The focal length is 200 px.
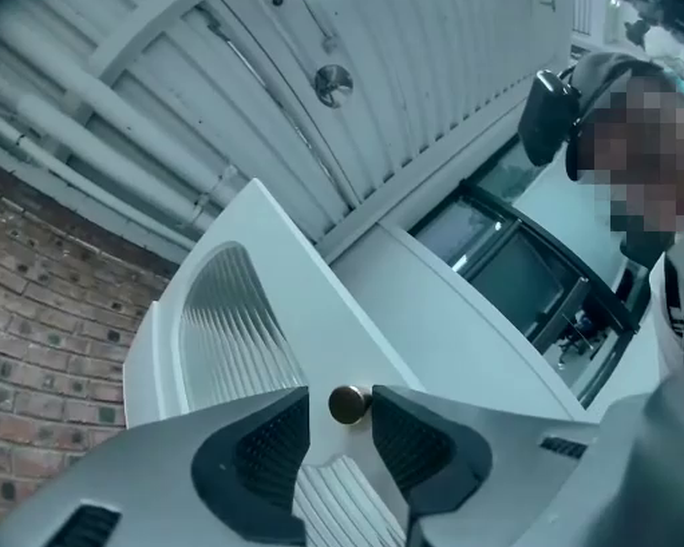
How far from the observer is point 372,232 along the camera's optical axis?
1.807 meters

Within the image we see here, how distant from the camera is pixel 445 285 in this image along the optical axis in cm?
134.7

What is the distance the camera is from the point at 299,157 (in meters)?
1.287

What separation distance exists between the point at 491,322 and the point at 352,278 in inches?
43.36

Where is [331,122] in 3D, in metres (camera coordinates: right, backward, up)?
(-0.075, -1.216, 1.040)

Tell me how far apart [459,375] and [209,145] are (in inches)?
80.22

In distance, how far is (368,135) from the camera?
4.688 ft

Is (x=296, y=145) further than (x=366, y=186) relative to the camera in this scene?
No

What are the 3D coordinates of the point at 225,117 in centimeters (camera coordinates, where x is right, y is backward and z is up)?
(-64.0, -87.9, 87.5)

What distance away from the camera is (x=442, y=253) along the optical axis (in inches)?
71.99

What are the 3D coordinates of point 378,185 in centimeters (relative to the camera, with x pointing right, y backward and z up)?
(33.9, -182.7, 84.2)

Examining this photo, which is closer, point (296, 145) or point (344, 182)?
point (296, 145)

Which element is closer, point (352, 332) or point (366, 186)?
point (352, 332)

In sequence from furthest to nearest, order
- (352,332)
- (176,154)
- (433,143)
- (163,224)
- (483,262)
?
1. (433,143)
2. (483,262)
3. (163,224)
4. (176,154)
5. (352,332)

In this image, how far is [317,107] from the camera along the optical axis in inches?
43.56

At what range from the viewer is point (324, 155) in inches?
53.36

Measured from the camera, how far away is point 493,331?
3.570 feet

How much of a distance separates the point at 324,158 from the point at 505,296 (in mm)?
1820

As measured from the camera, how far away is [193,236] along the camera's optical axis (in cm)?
86.5

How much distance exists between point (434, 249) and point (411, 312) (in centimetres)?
82.9

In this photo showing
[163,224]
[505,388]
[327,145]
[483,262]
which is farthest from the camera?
[483,262]

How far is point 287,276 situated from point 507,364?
146.2 cm

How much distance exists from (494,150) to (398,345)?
2.543 meters
